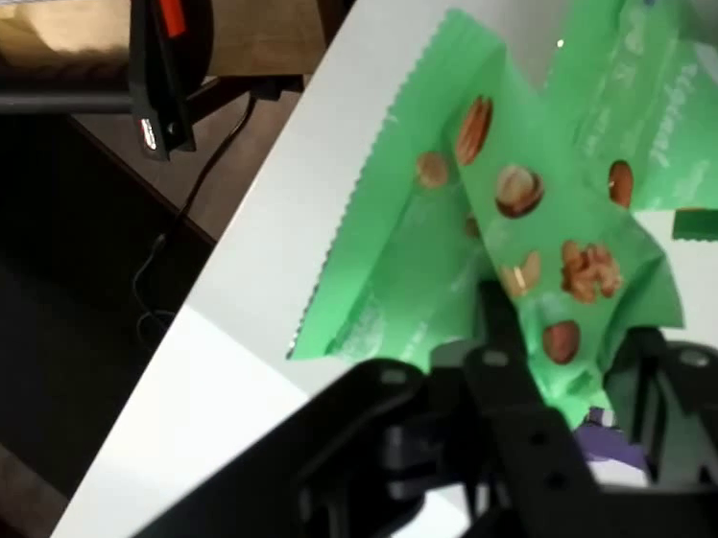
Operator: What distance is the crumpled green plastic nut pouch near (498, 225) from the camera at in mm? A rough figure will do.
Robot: 155 mm
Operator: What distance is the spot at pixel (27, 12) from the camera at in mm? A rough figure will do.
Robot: 508 mm
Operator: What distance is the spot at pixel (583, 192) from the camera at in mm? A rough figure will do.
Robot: 153 mm
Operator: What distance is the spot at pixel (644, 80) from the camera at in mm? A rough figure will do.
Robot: 172 mm
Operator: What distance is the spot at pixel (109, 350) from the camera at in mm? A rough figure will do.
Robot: 2132 mm
